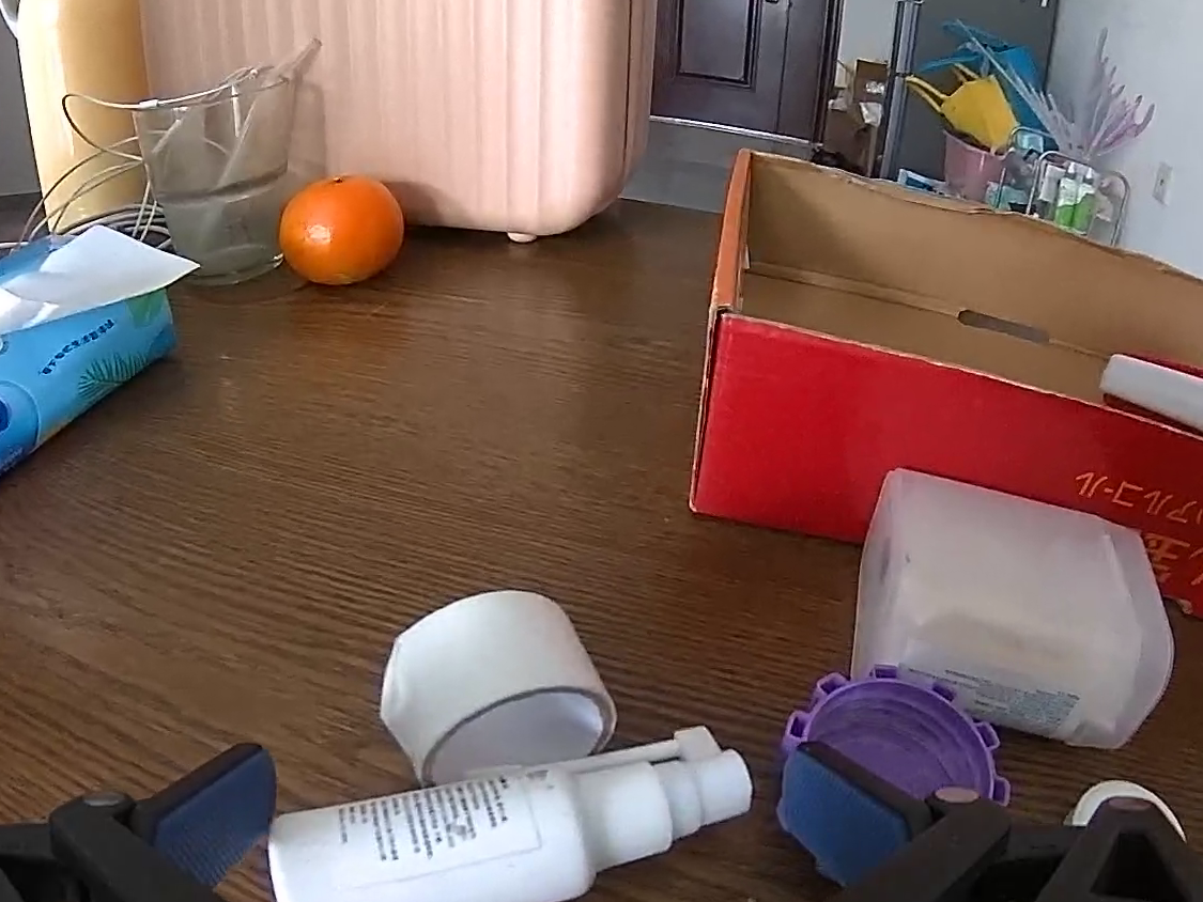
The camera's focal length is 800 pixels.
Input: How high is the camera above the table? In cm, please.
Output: The camera is at 15.8cm.
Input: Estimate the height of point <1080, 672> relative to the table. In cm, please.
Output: Its height is 3.1cm.
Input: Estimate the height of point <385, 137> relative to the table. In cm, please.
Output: Its height is 6.5cm.
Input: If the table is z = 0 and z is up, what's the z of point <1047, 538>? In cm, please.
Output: It's 4.0cm up.
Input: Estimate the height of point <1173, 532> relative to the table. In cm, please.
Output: It's 3.7cm up.
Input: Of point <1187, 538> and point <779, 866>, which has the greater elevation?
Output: It's point <1187, 538>.
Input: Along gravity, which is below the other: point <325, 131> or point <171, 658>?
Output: It's point <171, 658>.
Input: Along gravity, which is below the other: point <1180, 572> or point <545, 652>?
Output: Point <1180, 572> is lower.
